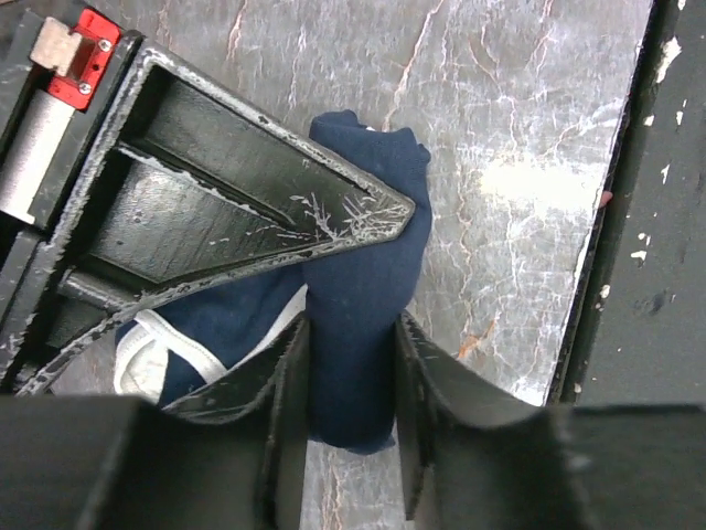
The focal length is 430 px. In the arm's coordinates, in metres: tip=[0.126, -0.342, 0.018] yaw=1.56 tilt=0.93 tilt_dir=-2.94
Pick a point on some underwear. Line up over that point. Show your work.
Underwear: pixel (364, 265)
Going straight down, the gripper lands at: (354, 320)
Error right in the image ≈ 0.008 m
Error up in the image ≈ 0.018 m
Image right, in the arm's axes = (cos(yaw), sin(yaw)) = (cos(1.56), sin(1.56)) = (0.011, 1.000)
Image up, in the arm's axes = (-sin(yaw), cos(yaw)) = (-1.000, 0.011)
Move = error right × image right + error up × image up = 0.008 × (0.011, 1.000) + 0.018 × (-1.000, 0.011) = (-0.018, 0.008) m
New position = tip + move = (0.126, -0.342) + (-0.018, 0.008) = (0.108, -0.334) m
Length of the move = √((-0.018)² + 0.008²) = 0.01970 m
Already lined up (within 0.02 m)? 0.01970 < 0.02, so yes
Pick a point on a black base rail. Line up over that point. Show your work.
Black base rail: pixel (634, 276)
Going straight down, the gripper lands at: (354, 320)
Error right in the image ≈ 0.089 m
Error up in the image ≈ 0.015 m
Image right, in the arm's axes = (cos(yaw), sin(yaw)) = (cos(1.56), sin(1.56)) = (0.011, 1.000)
Image up, in the arm's axes = (-sin(yaw), cos(yaw)) = (-1.000, 0.011)
Move = error right × image right + error up × image up = 0.089 × (0.011, 1.000) + 0.015 × (-1.000, 0.011) = (-0.014, 0.089) m
New position = tip + move = (0.126, -0.342) + (-0.014, 0.089) = (0.112, -0.253) m
Length of the move = √((-0.014)² + 0.089²) = 0.090 m
Already lined up (within 0.02 m)? 0.090 ≥ 0.02, so no
